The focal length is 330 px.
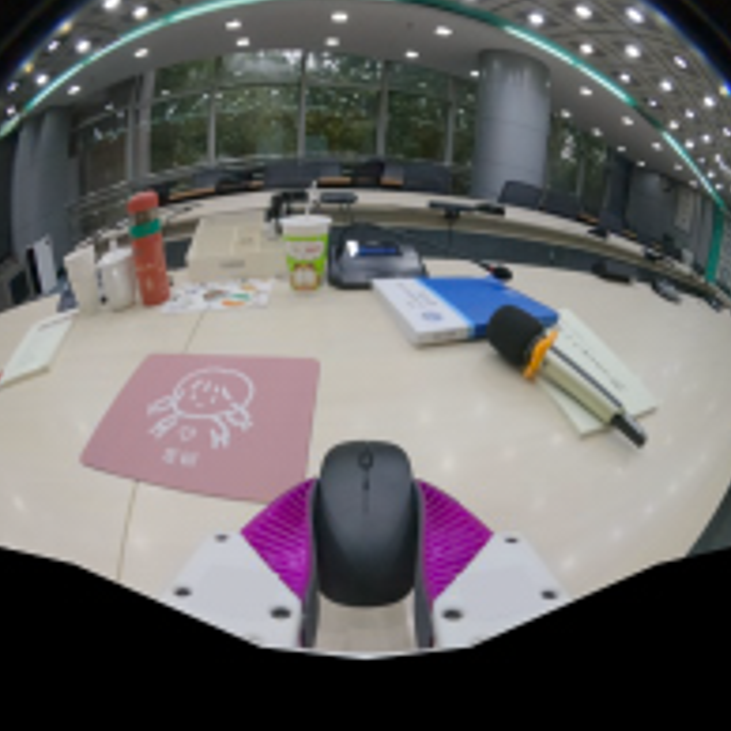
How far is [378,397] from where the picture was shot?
14.50 inches

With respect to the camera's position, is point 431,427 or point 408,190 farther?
point 408,190

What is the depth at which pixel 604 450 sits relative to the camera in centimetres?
30.0

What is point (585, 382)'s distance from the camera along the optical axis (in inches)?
13.34

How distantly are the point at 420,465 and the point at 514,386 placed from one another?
0.187m

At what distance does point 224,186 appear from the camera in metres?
2.240

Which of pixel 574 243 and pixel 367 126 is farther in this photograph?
pixel 367 126

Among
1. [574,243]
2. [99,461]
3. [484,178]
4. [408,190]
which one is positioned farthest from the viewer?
[484,178]

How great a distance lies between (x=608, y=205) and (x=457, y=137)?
3.810 m

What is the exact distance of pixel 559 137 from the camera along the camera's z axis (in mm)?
4175

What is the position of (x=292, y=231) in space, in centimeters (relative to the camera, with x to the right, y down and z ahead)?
(-12.4, -22.5, 51.4)

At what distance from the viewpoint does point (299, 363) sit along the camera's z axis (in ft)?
1.347

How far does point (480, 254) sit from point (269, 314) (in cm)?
323.3

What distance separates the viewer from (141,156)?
3280 millimetres

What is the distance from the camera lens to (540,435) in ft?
1.062

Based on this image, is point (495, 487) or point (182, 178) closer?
point (495, 487)

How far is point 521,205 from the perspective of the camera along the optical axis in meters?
3.047

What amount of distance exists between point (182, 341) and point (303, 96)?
5.168 metres

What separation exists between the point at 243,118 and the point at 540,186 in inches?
169.47

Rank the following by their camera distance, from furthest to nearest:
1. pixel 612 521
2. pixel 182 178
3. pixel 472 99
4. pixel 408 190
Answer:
pixel 472 99
pixel 182 178
pixel 408 190
pixel 612 521

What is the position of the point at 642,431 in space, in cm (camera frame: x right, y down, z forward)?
(33.2, 8.1, 28.1)

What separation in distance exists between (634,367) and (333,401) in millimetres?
541

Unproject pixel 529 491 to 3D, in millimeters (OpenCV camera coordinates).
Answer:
(152, 118, 264)
